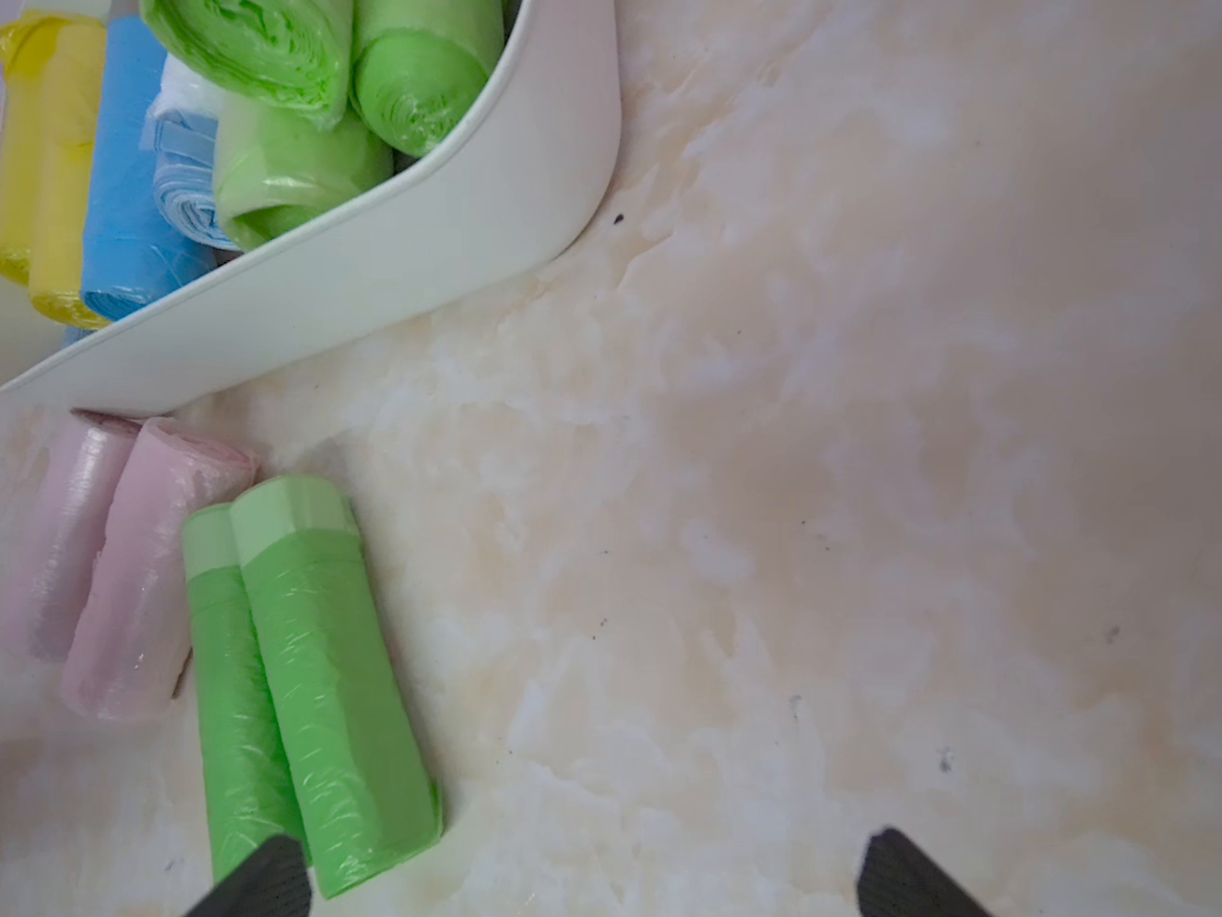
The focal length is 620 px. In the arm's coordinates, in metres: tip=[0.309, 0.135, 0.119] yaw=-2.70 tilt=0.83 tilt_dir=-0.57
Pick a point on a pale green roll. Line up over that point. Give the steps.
Pale green roll: pixel (293, 171)
Going straight down, the gripper lands at: (755, 772)
Error right in the image ≈ -0.112 m
Error up in the image ≈ 0.171 m
Image right, in the arm's axes = (cos(yaw), sin(yaw)) = (cos(-2.70), sin(-2.70)) = (-0.904, -0.427)
Image up, in the arm's axes = (-sin(yaw), cos(yaw)) = (0.427, -0.904)
Move = error right × image right + error up × image up = -0.112 × (-0.904, -0.427) + 0.171 × (0.427, -0.904) = (0.174, -0.107) m
Target = tip + move = (0.309, 0.135) + (0.174, -0.107) = (0.483, 0.028) m
Length of the move = √(0.174² + (-0.107)²) = 0.204 m
Lined up before the move (within 0.02 m)? 0.204 ≥ 0.02, so no
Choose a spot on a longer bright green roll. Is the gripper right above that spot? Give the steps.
Longer bright green roll: pixel (256, 20)
Going straight down, the gripper lands at: (755, 772)
Error right in the image ≈ -0.100 m
Error up in the image ≈ 0.196 m
Image right, in the arm's axes = (cos(yaw), sin(yaw)) = (cos(-2.70), sin(-2.70)) = (-0.904, -0.427)
Image up, in the arm's axes = (-sin(yaw), cos(yaw)) = (0.427, -0.904)
Move = error right × image right + error up × image up = -0.100 × (-0.904, -0.427) + 0.196 × (0.427, -0.904) = (0.174, -0.134) m
Target = tip + move = (0.309, 0.135) + (0.174, -0.134) = (0.483, 0.001) m
Length of the move = √(0.174² + (-0.134)²) = 0.220 m
Lined up (within 0.02 m)? 0.220 ≥ 0.02, so no
